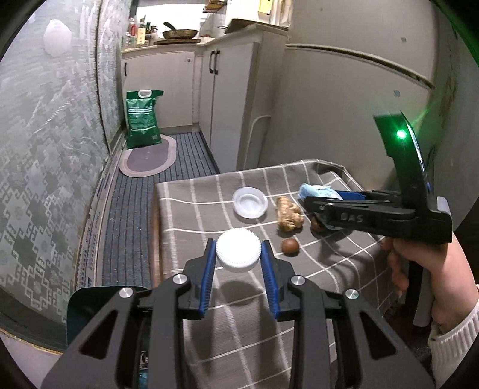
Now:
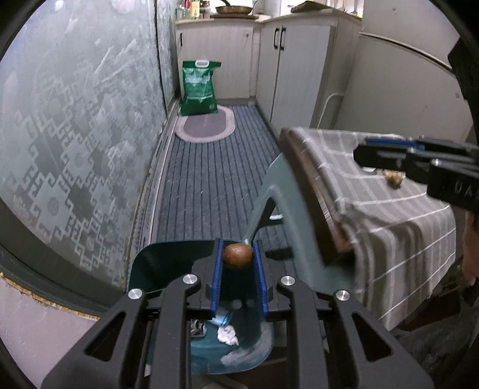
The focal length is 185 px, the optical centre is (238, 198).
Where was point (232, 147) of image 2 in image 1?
[171, 179]
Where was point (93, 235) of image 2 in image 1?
[39, 280]
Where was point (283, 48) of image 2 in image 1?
[217, 72]
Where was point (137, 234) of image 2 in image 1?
[81, 275]
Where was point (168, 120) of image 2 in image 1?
[110, 156]
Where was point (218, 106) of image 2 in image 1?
[162, 136]
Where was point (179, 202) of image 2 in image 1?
[120, 241]
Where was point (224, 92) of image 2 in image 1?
[168, 120]
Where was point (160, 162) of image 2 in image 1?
[102, 201]
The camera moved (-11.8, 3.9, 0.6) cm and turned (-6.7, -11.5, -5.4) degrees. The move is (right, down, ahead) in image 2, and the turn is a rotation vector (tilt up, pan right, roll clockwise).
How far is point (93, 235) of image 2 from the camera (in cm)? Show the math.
Match in image 1: (39, 280)
Lens distortion: too large to triangulate
Estimated depth ≈ 28.0 cm
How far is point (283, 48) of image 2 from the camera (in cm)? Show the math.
Match in image 1: (217, 72)
Lens distortion: too large to triangulate
Estimated depth ≈ 65.8 cm
